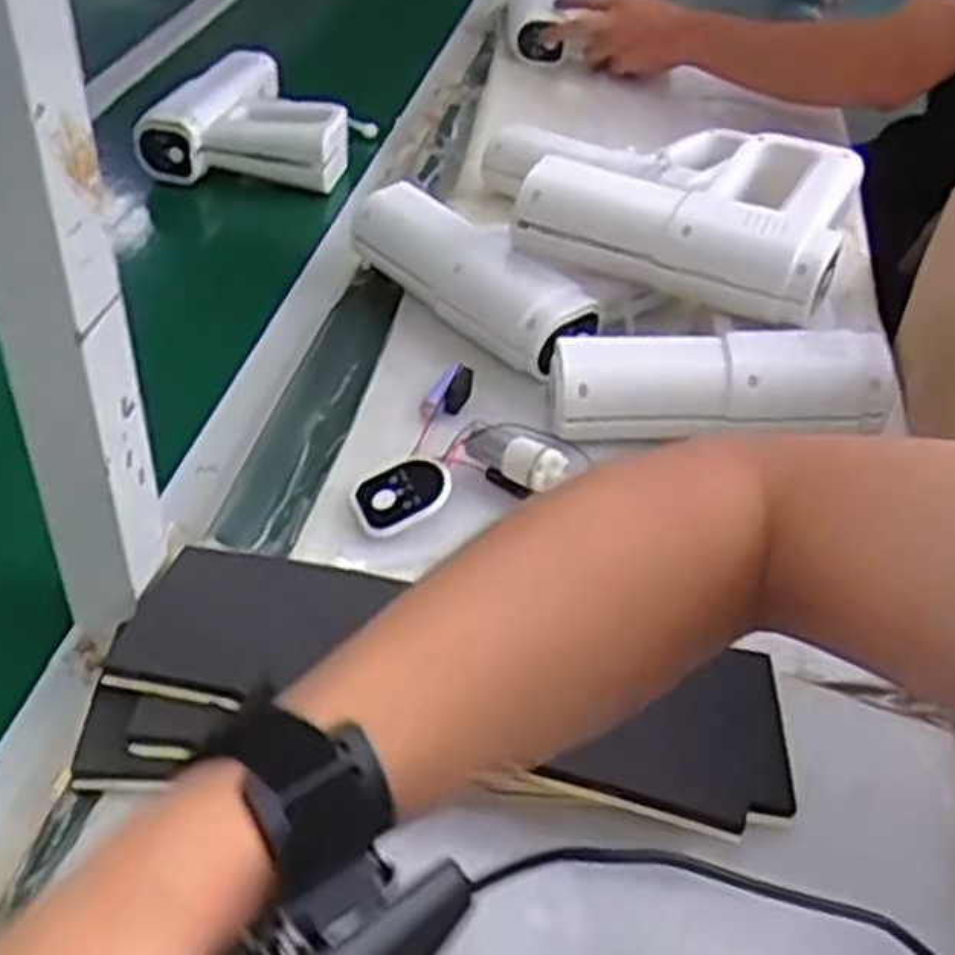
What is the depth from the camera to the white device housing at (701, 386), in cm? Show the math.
Edges: (548, 390), (895, 377)
Real size across the view ≈ 22.3 cm
Size in the image = √((895 - 548)² + (390 - 377)²) = 347 px
Focal length ≈ 1140 px
Distance from the camera = focal length · real size / size in the image = 1140 · 22.3 / 347 = 73.3 cm
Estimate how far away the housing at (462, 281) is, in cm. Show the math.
Edges: (367, 195), (558, 338)
Real size across the view ≈ 17.5 cm
Size in the image = √((558 - 367)² + (338 - 195)²) = 239 px
Distance from the camera = focal length · real size / size in the image = 1140 · 17.5 / 239 = 83.5 cm
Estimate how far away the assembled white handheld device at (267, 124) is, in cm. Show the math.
Edges: (138, 119), (375, 135)
Real size across the view ≈ 23.2 cm
Size in the image = √((375 - 138)² + (135 - 119)²) = 238 px
Distance from the camera = focal length · real size / size in the image = 1140 · 23.2 / 238 = 111.1 cm
